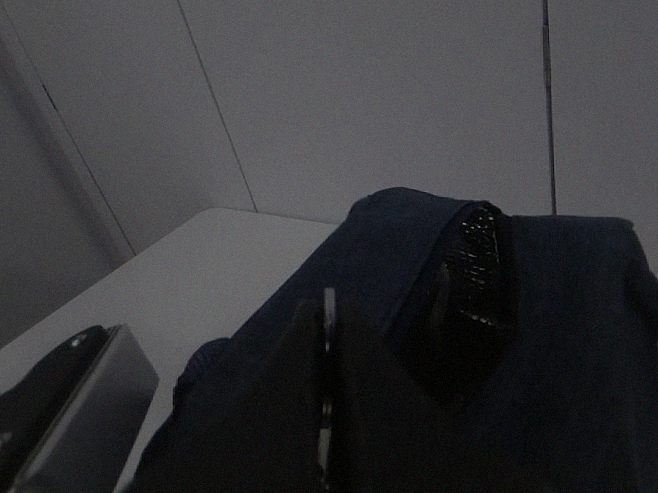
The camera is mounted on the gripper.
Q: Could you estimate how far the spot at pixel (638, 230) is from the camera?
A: Approx. 423 mm.
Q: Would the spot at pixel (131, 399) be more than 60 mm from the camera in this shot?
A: Yes.
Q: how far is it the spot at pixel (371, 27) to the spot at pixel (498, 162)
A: Approx. 173 mm.
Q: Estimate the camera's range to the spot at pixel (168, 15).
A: Approx. 634 mm.
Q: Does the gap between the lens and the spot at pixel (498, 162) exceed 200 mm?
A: Yes.
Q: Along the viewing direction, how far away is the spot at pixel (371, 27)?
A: Approx. 472 mm.
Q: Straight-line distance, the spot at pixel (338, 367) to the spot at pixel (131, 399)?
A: Approx. 99 mm.
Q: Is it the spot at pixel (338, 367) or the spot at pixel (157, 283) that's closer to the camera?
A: The spot at pixel (338, 367).
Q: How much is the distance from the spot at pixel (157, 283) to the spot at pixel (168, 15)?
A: Approx. 337 mm.
